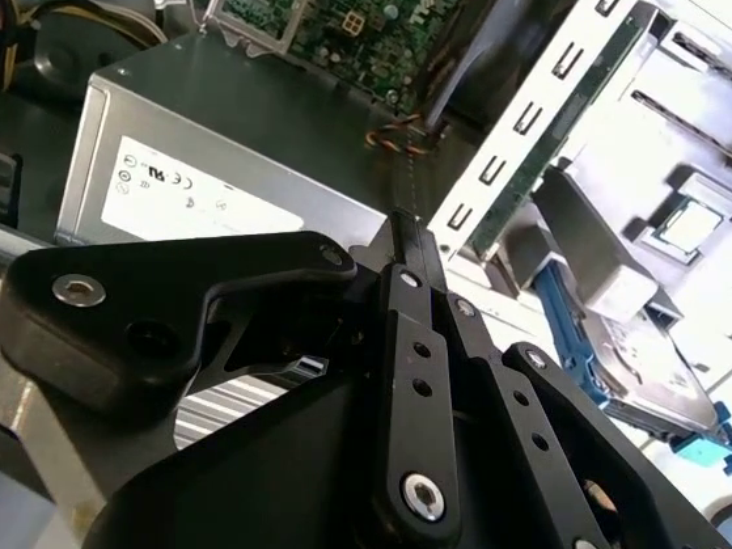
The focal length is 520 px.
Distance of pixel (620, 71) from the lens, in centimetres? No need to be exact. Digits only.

25

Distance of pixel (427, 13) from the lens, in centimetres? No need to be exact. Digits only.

30

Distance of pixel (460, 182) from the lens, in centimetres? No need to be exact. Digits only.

19

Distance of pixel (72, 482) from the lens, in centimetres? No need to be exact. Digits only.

6

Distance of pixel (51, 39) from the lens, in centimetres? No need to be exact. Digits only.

32

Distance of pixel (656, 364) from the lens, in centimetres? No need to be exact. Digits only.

32

